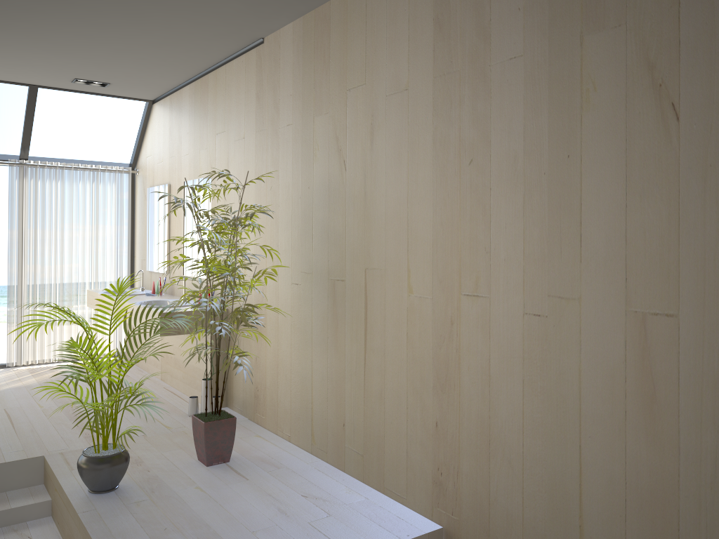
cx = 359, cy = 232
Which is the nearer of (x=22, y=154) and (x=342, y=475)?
(x=342, y=475)

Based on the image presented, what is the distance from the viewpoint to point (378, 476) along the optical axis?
328cm

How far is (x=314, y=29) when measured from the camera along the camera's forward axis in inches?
152

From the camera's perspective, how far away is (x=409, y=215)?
310 centimetres

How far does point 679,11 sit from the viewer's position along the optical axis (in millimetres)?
2009

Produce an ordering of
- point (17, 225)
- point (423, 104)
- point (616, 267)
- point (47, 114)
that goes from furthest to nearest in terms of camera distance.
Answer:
point (47, 114) > point (17, 225) > point (423, 104) > point (616, 267)

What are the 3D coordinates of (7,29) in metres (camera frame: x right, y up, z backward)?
(-2.42, 1.39, -4.27)

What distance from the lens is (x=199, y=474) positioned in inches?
137

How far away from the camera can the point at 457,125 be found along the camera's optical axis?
9.28 ft

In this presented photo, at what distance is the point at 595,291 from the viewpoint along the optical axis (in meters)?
2.25

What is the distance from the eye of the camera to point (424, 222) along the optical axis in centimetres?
300

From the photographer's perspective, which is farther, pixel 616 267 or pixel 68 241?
pixel 68 241

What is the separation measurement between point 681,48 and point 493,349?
4.42 ft

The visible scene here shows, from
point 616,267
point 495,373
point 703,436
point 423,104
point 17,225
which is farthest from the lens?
point 17,225

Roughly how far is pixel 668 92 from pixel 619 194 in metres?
0.37

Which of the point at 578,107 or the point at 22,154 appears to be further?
the point at 22,154

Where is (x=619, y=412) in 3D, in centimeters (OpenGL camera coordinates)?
(91, -63, -216)

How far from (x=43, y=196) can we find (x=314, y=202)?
390 centimetres

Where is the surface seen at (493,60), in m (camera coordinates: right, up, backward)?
(0.57, 0.73, -2.65)

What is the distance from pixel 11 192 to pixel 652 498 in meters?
6.22

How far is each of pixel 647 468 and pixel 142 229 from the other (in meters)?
5.78

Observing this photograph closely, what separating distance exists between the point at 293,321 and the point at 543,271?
6.64 feet

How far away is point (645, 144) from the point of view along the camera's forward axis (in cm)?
210
